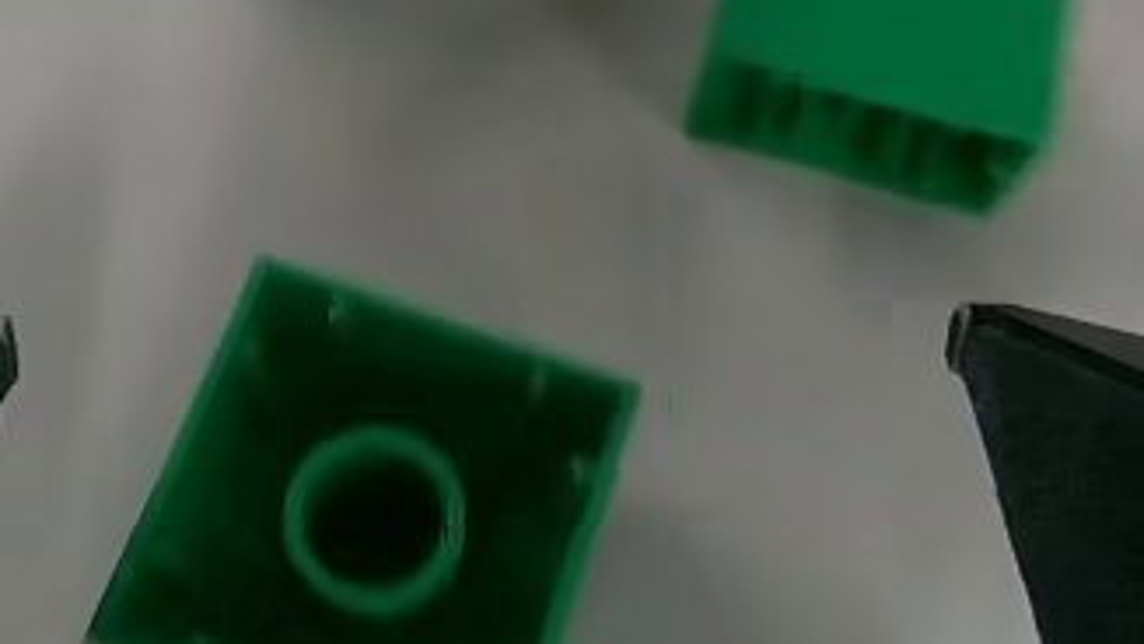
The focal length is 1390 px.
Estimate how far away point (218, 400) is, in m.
0.10
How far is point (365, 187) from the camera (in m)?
0.14
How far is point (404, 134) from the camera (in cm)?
14.3
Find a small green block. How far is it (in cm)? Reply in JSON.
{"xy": [890, 61], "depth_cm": 12.5}
